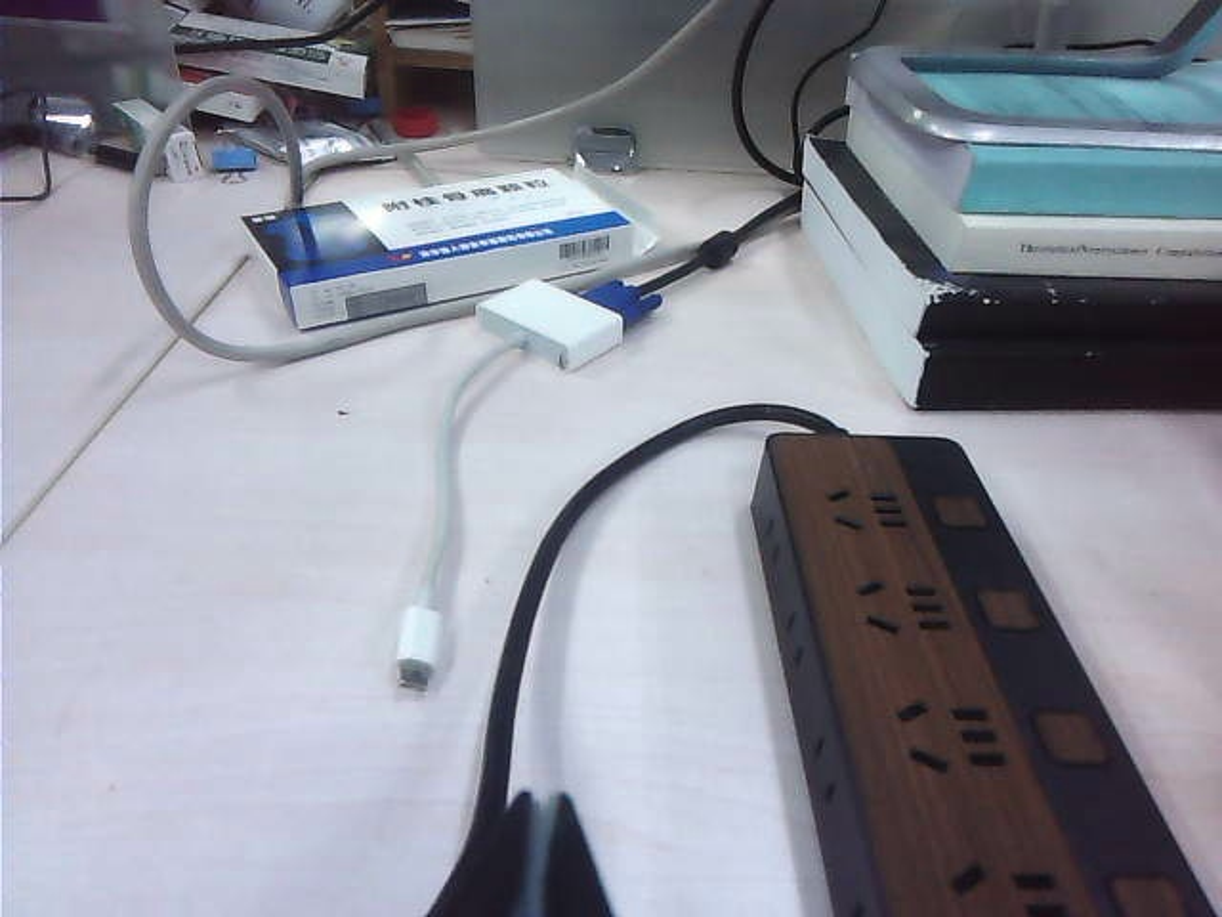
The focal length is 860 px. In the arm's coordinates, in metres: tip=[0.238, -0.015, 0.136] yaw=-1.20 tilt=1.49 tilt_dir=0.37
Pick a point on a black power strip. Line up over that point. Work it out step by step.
Black power strip: pixel (955, 690)
Spot straight below the gripper: below the image
Error right in the image ≈ 0.094 m
Error up in the image ≈ 0.095 m
Image right, in the arm's axes = (cos(yaw), sin(yaw)) = (cos(-1.20), sin(-1.20)) = (0.362, -0.932)
Image up, in the arm's axes = (-sin(yaw), cos(yaw)) = (0.932, 0.362)
Move = error right · image right + error up · image up = 0.094 · (0.362, -0.932) + 0.095 · (0.932, 0.362) = (0.123, -0.053) m
Goal = tip + move = (0.238, -0.015) + (0.123, -0.053) = (0.361, -0.068) m
Length of the move = √(0.123² + (-0.053)²) = 0.134 m
Lined up to begin with (within 0.02 m)? 0.134 ≥ 0.02, so no
